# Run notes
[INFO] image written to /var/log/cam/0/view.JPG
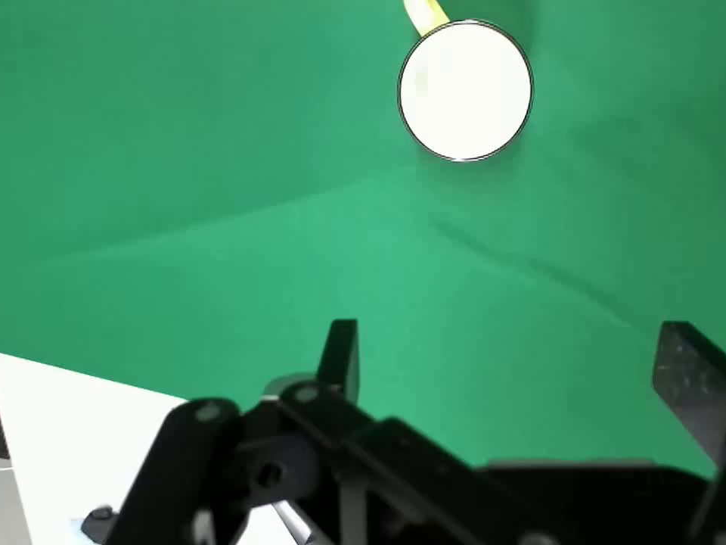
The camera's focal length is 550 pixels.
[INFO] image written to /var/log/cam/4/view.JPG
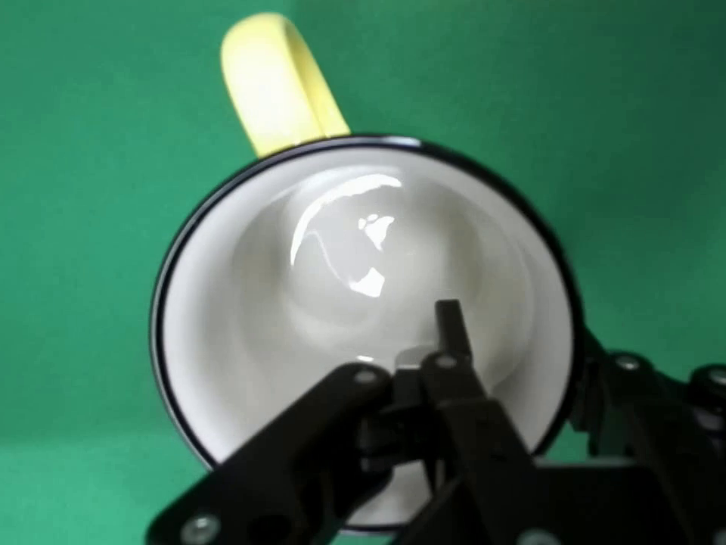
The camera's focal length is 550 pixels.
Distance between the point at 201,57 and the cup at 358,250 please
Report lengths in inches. 3 in.
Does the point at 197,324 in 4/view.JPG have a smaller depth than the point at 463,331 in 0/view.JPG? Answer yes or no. Yes.
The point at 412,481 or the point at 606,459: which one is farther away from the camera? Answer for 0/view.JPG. The point at 606,459.
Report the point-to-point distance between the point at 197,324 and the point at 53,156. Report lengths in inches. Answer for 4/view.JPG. 4 in.
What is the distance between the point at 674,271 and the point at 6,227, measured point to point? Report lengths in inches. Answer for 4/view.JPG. 10 in.
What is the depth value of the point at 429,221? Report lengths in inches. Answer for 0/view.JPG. 21 in.
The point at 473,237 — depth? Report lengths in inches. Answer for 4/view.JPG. 7 in.
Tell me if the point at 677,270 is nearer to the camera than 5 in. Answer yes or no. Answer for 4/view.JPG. No.
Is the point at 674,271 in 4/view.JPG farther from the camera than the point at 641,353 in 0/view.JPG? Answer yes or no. No.
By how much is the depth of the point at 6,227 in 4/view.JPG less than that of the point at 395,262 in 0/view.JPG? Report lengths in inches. 14 in.
